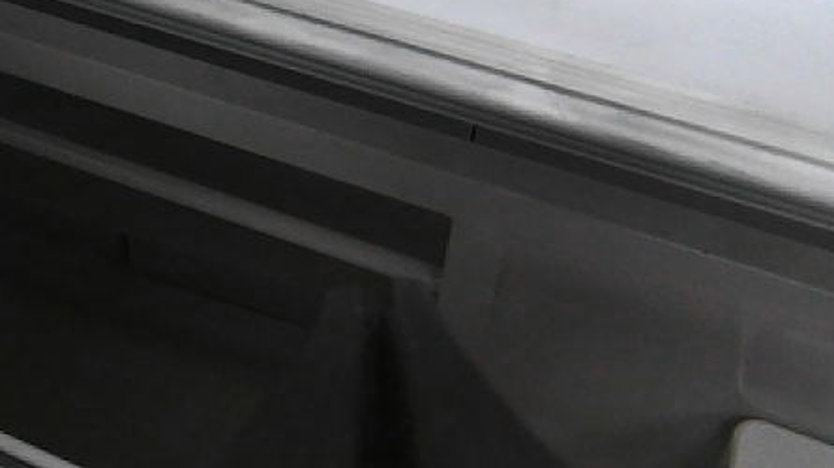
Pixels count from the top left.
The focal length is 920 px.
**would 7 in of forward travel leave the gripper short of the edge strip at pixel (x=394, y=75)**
No

